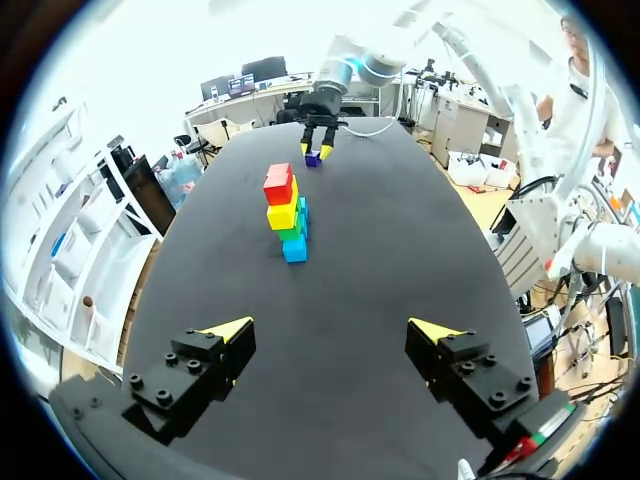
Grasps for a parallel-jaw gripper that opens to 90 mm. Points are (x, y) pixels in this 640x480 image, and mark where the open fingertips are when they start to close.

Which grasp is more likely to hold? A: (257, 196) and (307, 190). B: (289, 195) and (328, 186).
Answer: A

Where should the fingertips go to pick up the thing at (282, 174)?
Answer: [[260, 197], [304, 188]]

